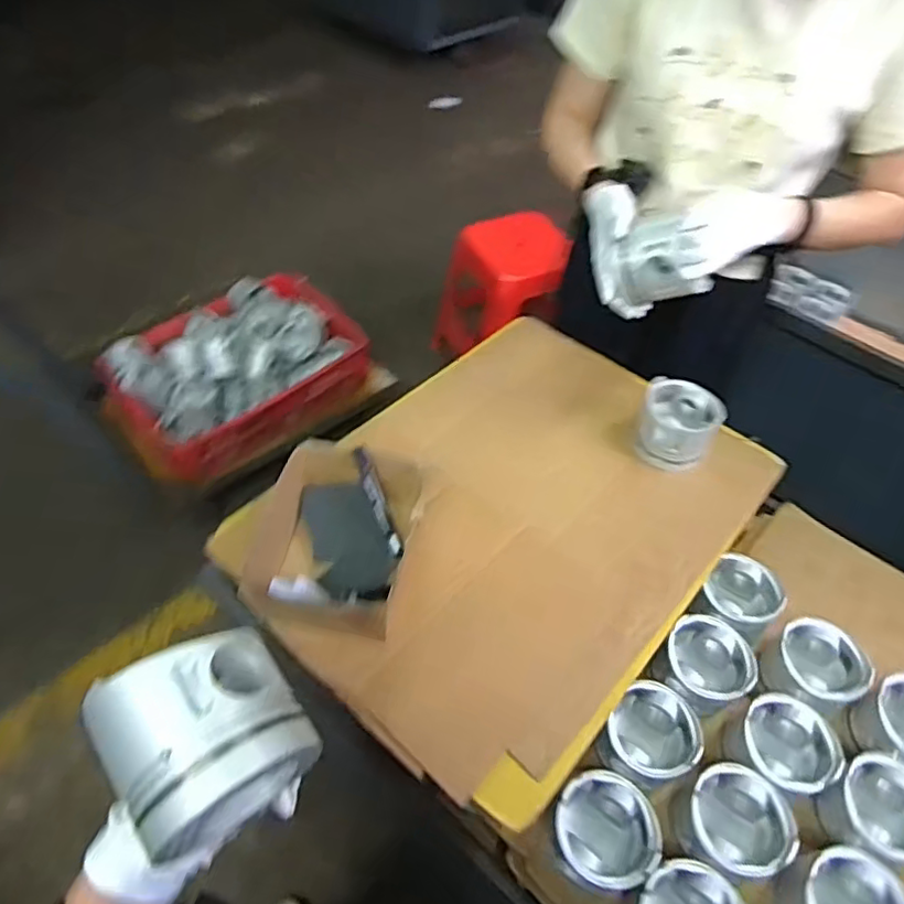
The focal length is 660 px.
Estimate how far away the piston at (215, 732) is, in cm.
38.1
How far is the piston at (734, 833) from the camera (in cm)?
71.0
